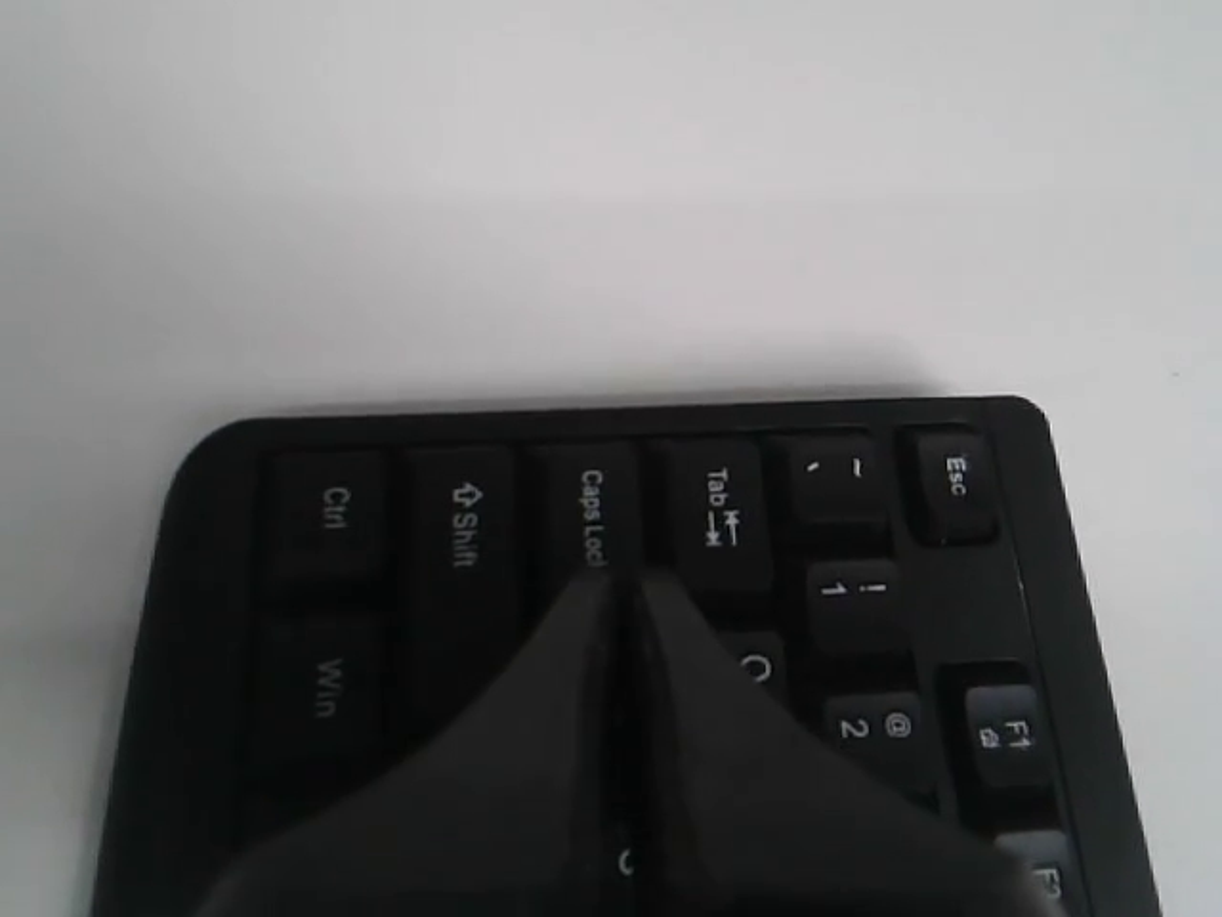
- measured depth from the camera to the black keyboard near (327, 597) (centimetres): 13.4
